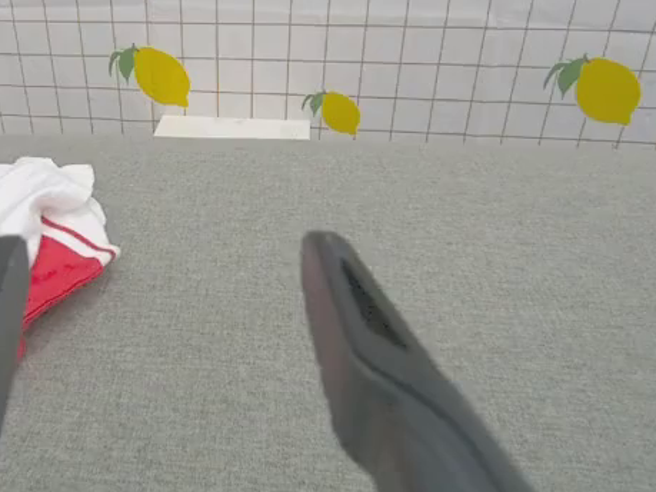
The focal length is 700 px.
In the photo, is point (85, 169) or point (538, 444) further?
point (85, 169)

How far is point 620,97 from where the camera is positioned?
3.385 ft

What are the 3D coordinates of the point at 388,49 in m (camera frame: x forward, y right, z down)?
(0.980, 0.077, -0.266)

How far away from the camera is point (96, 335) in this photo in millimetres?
312

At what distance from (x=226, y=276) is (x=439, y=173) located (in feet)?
0.57

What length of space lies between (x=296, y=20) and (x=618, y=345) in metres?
0.72

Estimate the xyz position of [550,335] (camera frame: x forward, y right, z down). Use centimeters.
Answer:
(34.0, 9.3, 3.8)

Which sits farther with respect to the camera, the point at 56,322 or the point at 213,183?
the point at 213,183

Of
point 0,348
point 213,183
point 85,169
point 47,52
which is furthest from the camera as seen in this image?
point 47,52

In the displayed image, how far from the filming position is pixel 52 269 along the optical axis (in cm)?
31.0

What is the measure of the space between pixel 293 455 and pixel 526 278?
0.16m

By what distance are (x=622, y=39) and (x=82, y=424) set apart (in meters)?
0.91

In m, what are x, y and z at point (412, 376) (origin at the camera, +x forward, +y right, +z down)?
(0.087, 0.009, 0.015)

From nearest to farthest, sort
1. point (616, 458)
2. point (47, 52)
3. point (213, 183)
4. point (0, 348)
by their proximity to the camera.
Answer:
point (0, 348), point (616, 458), point (213, 183), point (47, 52)

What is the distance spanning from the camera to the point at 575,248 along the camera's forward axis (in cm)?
40.1

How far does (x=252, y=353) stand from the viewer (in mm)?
311

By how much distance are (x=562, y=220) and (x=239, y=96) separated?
0.67 meters

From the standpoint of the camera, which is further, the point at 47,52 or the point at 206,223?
the point at 47,52

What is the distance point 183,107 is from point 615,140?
1.955ft

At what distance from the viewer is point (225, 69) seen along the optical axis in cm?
98.8

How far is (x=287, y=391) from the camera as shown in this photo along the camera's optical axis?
0.30 meters

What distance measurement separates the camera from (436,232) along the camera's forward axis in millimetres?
402

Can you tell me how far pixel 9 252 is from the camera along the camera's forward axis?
3.74 inches
